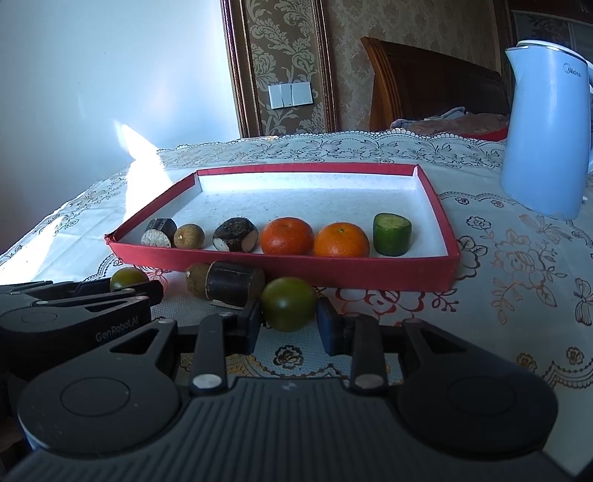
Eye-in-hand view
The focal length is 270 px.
- Where along the depth axis is the spot at pixel (463,60), counting from the camera?
- Approximately 1305 mm
- Where along the depth axis is the spot at pixel (132,64), counting from the camera?
- Approximately 683 mm
- Where along the depth axis is the spot at pixel (255,279), counting from the camera?
- Approximately 181 mm
- Where along the depth axis is the spot at pixel (442,98), counting from the camera?
- Approximately 1207 mm
- Where along the depth axis is the spot at pixel (176,67), counting from the camera?
- Approximately 754 mm
- Where along the depth axis is the spot at pixel (339,279), counting from the camera?
- Approximately 190 mm
- Distance of the spot at pixel (476,197) from the lens?
- Approximately 286 mm
- Find the distance between the spot at pixel (176,67) and the spot at pixel (132,64).
- Approximately 159 mm
